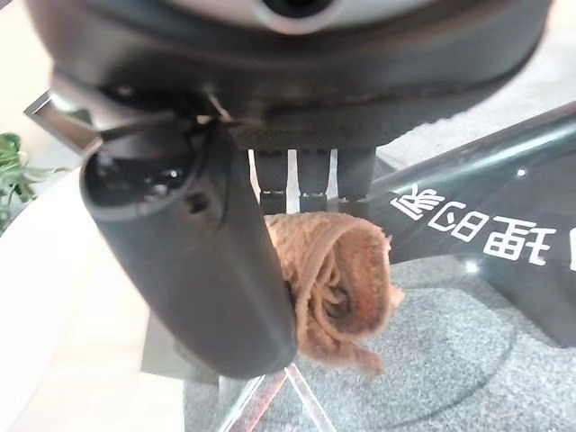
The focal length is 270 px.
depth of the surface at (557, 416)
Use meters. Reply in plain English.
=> The estimated depth of the surface at (557, 416) from the camera is 0.317 m.
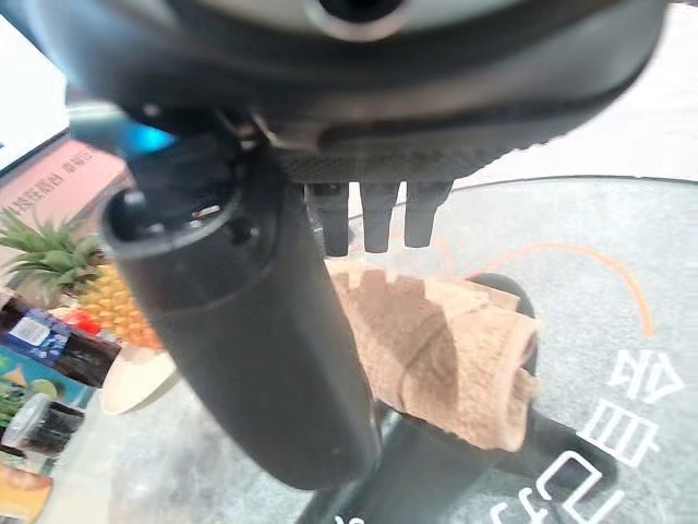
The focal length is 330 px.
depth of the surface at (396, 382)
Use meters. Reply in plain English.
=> The estimated depth of the surface at (396, 382) from the camera is 0.162 m.
